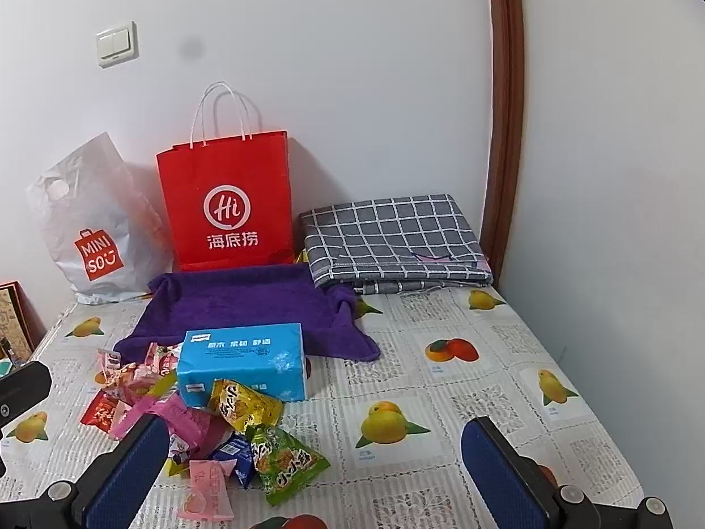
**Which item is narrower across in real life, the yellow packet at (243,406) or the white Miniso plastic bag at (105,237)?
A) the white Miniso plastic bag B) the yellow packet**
B

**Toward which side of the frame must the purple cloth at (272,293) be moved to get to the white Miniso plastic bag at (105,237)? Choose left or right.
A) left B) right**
A

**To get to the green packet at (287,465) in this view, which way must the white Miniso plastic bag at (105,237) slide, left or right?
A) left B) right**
B

